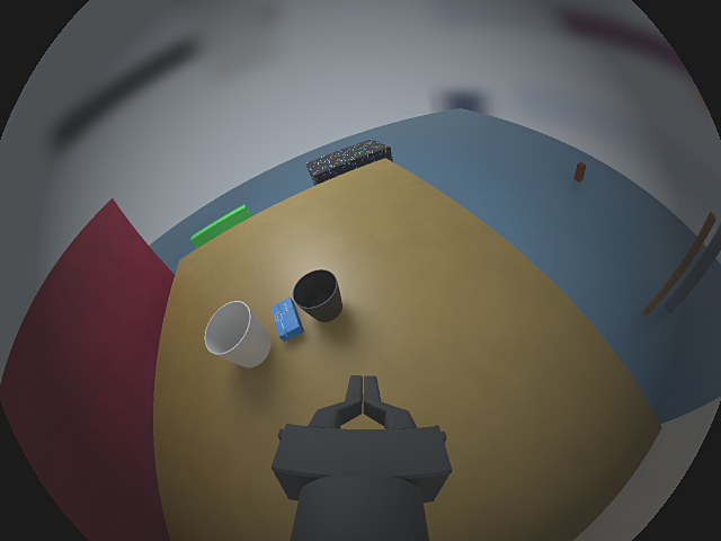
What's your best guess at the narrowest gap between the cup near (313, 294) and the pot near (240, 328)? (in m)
Roughly 0.076 metres
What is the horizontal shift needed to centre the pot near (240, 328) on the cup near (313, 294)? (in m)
Roughly 0.169 metres
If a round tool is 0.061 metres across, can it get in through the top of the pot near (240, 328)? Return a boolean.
True
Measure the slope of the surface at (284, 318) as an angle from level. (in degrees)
Roughly 0°
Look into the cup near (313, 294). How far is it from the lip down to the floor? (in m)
Roughly 0.055 metres
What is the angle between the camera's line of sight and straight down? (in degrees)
Roughly 44°
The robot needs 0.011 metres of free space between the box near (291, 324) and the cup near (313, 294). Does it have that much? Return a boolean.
True
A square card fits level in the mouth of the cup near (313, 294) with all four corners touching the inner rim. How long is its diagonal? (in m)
Roughly 0.078 metres
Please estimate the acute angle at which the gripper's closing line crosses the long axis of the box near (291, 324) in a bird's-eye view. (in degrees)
Roughly 63°
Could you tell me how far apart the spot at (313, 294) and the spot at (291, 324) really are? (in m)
Roughly 0.071 metres
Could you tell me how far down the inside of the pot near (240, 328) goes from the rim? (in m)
Roughly 0.081 metres
